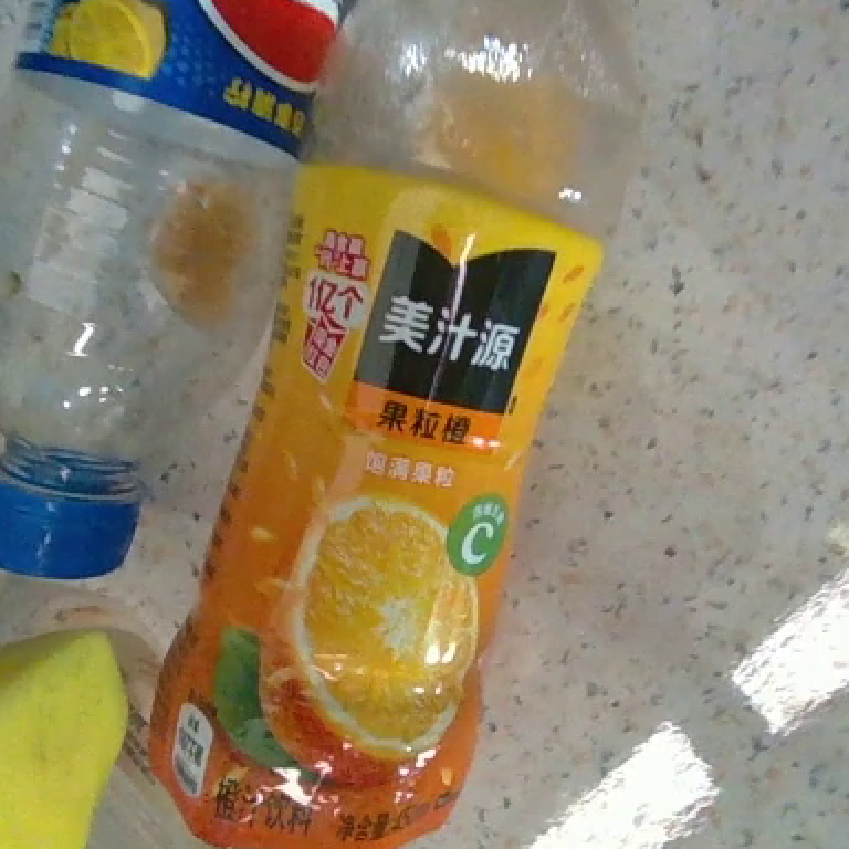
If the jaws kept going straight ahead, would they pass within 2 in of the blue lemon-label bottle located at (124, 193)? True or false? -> False
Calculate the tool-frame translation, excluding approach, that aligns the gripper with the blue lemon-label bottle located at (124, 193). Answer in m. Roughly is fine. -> Move the gripper 0.08 m to the left and 0.03 m up.
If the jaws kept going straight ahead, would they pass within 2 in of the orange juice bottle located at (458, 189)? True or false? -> True
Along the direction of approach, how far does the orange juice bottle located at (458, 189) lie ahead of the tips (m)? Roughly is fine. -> Roughly 0.08 m.
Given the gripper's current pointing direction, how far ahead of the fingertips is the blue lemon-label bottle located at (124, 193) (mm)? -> 93 mm or so.
